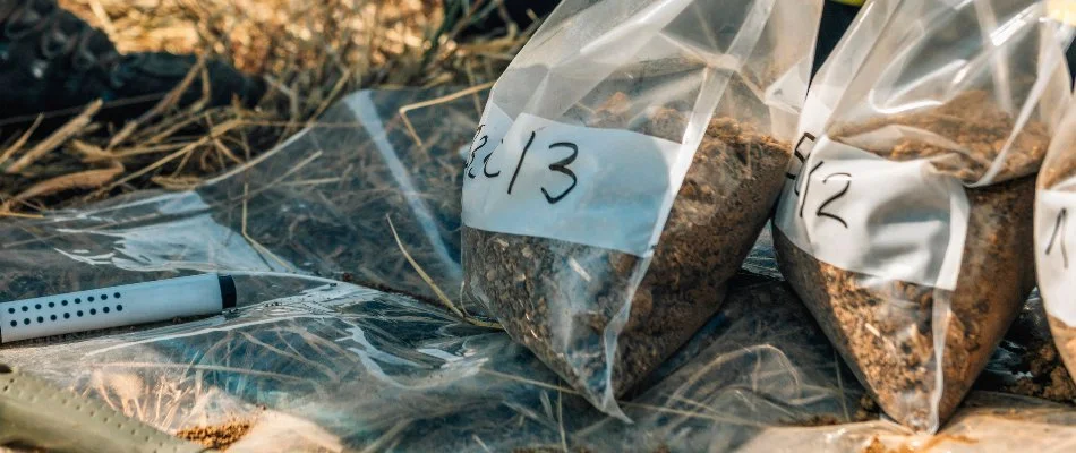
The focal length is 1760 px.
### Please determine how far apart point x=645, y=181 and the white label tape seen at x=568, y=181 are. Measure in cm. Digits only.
3.1

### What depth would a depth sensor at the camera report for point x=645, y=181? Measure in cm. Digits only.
66.0

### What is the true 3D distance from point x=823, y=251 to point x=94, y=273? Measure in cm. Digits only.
34.8

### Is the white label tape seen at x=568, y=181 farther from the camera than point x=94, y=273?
No.

